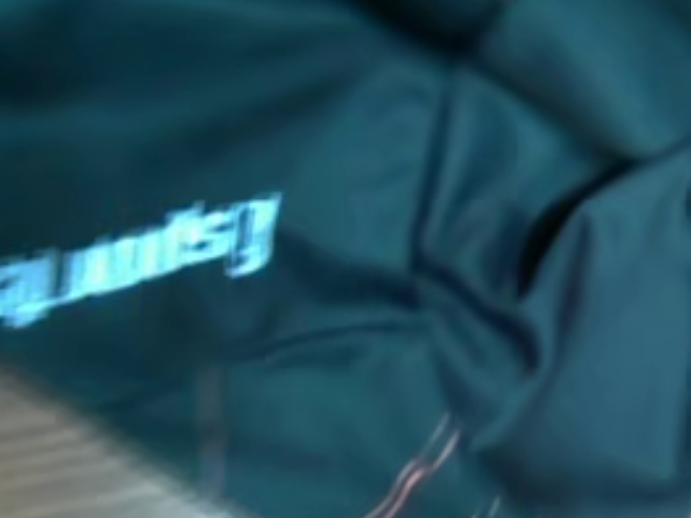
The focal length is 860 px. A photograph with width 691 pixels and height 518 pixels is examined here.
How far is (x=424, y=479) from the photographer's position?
0.622 ft

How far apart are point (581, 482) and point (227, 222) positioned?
0.326 feet

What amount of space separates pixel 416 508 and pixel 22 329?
0.288ft

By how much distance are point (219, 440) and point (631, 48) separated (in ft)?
0.397

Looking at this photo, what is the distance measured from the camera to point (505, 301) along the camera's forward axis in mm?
187

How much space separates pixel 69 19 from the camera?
17.3cm

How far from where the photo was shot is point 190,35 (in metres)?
0.175

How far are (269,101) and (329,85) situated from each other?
0.012 metres

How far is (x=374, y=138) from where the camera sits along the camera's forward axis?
0.181 meters

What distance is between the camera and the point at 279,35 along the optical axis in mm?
177

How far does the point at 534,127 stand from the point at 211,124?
0.066 m

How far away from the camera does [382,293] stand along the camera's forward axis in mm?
184

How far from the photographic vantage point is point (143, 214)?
0.582 feet

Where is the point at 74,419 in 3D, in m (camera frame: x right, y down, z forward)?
(-0.052, 0.032, 0.180)

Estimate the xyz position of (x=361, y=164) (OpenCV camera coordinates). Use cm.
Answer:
(0.4, -1.9, 18.1)

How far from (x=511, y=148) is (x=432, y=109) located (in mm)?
19

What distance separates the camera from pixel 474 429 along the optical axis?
19.0 cm

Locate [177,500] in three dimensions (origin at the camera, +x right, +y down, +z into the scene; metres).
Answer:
(-0.034, 0.050, 0.184)
